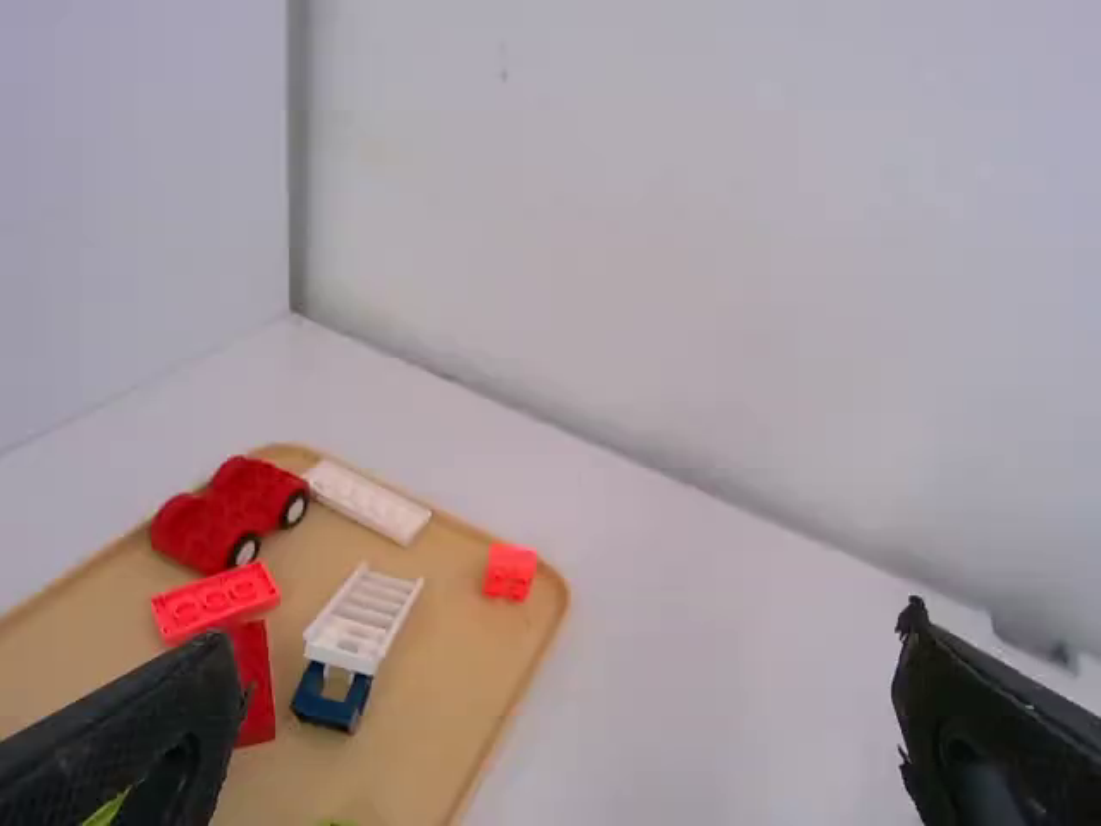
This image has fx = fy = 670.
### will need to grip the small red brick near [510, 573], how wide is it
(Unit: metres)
About 0.033 metres.

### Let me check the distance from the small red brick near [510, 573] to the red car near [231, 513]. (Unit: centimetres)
Best guess: 18.3 centimetres.

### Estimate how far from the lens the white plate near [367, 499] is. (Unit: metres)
Maybe 0.490 metres.

